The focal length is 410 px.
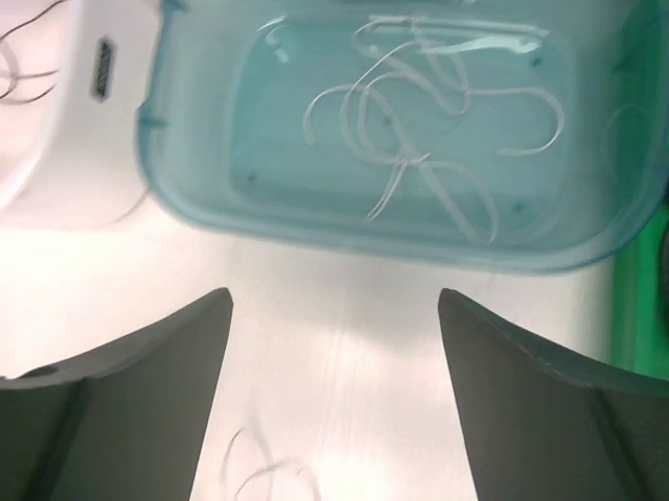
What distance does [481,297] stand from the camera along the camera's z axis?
0.340m

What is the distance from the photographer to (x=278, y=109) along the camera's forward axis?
0.385m

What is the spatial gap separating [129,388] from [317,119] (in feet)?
1.100

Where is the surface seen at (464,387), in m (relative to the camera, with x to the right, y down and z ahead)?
(0.039, 0.040, 0.122)

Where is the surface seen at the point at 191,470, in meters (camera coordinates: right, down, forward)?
(-0.040, 0.060, 0.112)

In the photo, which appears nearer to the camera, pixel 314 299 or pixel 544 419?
pixel 544 419

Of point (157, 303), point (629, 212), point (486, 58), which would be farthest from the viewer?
point (157, 303)

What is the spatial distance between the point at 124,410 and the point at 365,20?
1.292ft

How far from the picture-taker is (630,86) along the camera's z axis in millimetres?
293

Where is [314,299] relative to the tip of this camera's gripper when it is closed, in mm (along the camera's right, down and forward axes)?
(-18, 21, 212)

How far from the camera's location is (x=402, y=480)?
13.13 inches

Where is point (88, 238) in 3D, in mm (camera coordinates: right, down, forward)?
(-248, -17, 405)

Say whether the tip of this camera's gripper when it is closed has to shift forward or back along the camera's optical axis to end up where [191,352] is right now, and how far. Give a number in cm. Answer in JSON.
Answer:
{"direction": "back", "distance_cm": 3.9}

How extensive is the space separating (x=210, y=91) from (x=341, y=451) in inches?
13.21

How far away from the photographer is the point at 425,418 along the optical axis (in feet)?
1.103

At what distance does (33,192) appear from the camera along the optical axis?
263mm

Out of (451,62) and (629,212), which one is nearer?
(629,212)

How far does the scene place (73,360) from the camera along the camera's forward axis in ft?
0.264

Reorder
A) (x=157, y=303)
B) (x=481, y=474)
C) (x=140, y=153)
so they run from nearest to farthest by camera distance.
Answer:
(x=481, y=474) → (x=140, y=153) → (x=157, y=303)

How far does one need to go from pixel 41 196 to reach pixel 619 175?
401mm

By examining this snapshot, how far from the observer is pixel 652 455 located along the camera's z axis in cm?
5.4

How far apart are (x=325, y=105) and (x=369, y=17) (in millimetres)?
92

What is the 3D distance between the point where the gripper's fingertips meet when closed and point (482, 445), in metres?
0.067

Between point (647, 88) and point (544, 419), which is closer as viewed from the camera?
point (544, 419)

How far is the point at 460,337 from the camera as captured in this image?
0.417ft

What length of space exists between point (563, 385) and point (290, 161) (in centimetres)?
33.7

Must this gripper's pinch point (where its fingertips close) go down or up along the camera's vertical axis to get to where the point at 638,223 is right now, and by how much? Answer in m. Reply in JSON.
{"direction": "up", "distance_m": 0.037}
